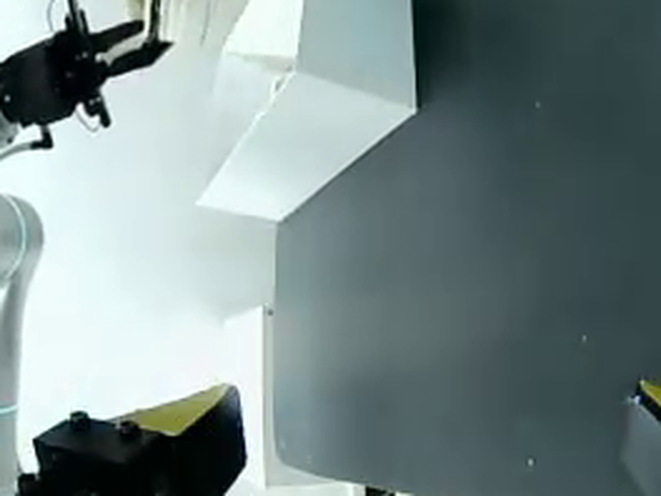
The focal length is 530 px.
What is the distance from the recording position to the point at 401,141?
1.805 feet

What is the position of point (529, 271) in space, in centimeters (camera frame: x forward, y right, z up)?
(36.3, 14.3, -1.8)

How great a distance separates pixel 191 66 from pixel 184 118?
197 mm

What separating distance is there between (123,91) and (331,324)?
134.8 centimetres

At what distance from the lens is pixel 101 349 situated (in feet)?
4.83

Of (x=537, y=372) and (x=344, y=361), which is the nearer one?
(x=537, y=372)

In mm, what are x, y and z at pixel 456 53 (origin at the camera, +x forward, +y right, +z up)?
(483, 120, 191)

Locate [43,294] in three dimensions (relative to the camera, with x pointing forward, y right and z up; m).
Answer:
(1.422, -0.873, -0.149)

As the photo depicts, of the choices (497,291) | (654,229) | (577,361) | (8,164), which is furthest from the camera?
(8,164)

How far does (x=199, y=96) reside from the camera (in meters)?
1.73

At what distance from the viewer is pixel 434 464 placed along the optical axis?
431mm

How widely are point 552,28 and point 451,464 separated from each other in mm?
370

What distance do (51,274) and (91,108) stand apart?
1174 millimetres

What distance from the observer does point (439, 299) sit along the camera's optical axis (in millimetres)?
454

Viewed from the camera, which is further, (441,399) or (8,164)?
(8,164)

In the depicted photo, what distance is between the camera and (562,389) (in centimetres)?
32.0

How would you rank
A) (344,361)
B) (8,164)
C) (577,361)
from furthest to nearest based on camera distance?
1. (8,164)
2. (344,361)
3. (577,361)

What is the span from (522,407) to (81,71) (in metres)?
0.47

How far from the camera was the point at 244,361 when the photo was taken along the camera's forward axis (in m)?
1.37

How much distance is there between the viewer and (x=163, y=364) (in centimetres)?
154.7

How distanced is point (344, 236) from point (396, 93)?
187mm

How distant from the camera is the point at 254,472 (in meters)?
1.24

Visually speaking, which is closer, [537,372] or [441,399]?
[537,372]
